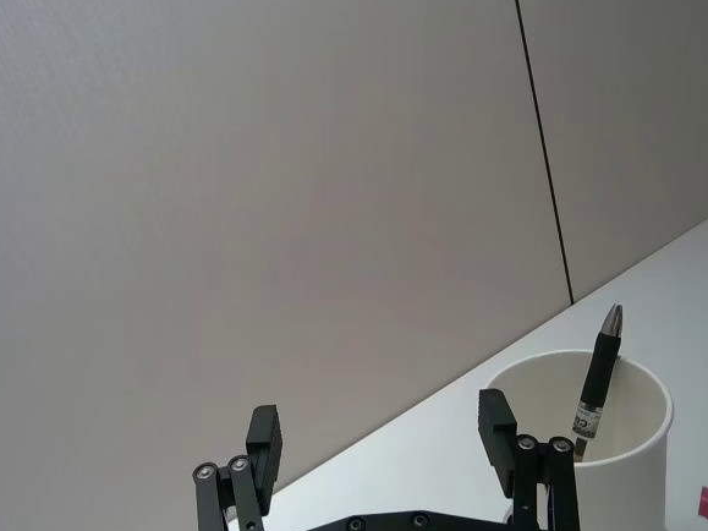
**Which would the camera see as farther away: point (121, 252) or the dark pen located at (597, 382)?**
point (121, 252)

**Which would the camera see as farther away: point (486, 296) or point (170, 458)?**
point (486, 296)

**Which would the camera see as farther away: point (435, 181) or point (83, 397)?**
point (435, 181)

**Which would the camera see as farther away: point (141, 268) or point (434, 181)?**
point (434, 181)

